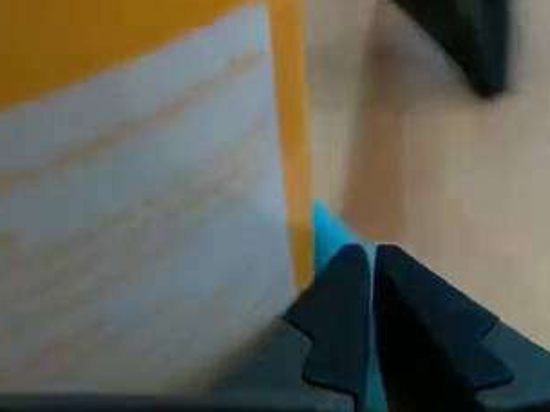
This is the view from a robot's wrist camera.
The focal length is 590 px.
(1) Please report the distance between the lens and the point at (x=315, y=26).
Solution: 0.351m
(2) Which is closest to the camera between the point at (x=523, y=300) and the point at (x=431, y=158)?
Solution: the point at (x=523, y=300)
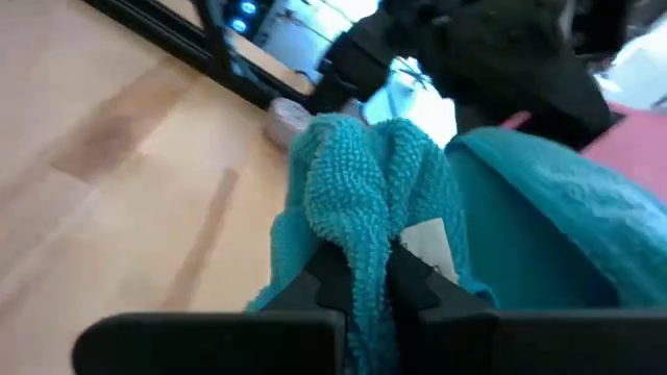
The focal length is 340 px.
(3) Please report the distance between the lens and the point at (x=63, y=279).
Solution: 0.198m
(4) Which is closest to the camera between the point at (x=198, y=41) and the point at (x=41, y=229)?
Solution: the point at (x=41, y=229)
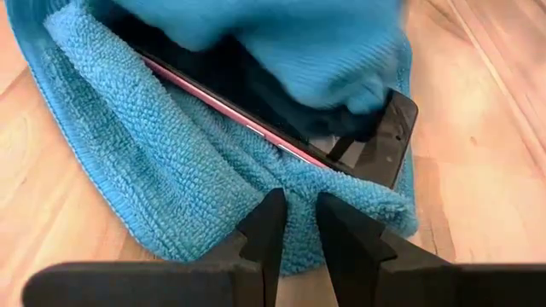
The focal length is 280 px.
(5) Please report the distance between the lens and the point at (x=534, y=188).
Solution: 0.126m
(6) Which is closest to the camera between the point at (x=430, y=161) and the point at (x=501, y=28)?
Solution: the point at (x=430, y=161)
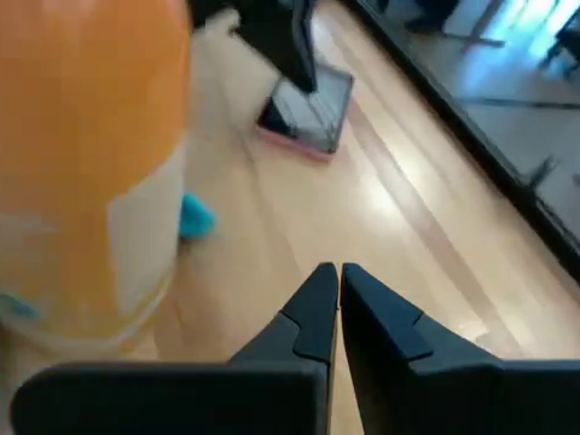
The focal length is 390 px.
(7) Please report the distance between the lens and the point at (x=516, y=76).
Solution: 2.957m
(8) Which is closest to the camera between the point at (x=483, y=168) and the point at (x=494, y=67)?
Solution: the point at (x=483, y=168)
